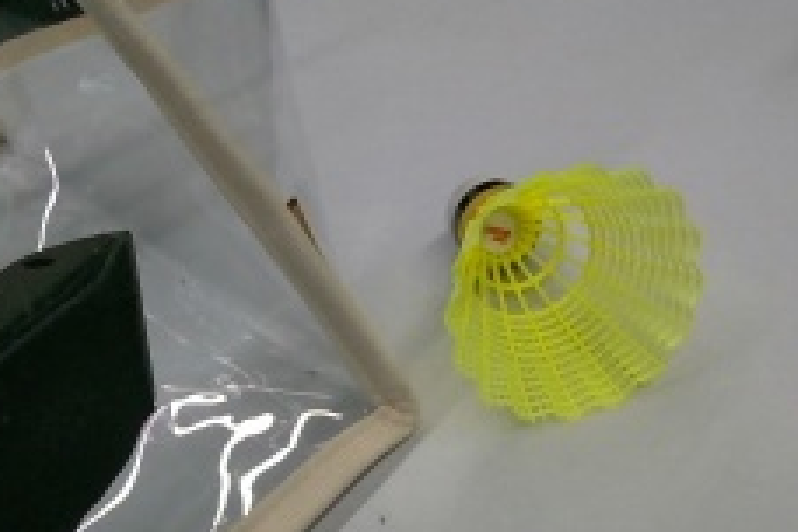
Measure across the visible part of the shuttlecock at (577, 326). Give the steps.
Actual size ≈ 6.1 cm
Edge pixels: (564, 170), (585, 414)
Size in the image = √((585 − 564)² + (414 − 170)²) = 245 px
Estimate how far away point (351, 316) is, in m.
0.175
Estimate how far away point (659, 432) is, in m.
0.181
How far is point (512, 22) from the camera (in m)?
0.393
